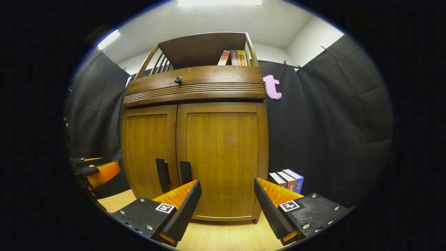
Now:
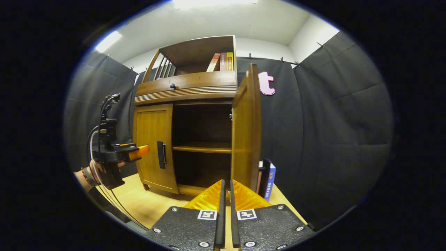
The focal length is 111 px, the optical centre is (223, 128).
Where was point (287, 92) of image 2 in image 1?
[293, 97]
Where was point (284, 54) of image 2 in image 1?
[284, 58]
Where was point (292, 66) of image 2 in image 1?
[295, 70]
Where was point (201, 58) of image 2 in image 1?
[204, 57]
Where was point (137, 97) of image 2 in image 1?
[129, 97]
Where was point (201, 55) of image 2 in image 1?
[204, 53]
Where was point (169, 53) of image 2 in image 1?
[169, 49]
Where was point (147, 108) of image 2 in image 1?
[140, 111]
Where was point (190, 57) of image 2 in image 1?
[191, 55]
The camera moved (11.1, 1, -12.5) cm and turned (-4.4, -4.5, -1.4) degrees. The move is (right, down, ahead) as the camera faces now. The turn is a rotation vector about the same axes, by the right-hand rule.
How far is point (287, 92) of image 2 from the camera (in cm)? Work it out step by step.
Match in image 1: (293, 97)
Lens distortion: too large to triangulate
Estimated depth: about 89.0 cm
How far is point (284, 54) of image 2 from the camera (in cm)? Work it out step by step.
Match in image 1: (284, 58)
Lens distortion: too large to triangulate
Estimated depth: about 102.3 cm
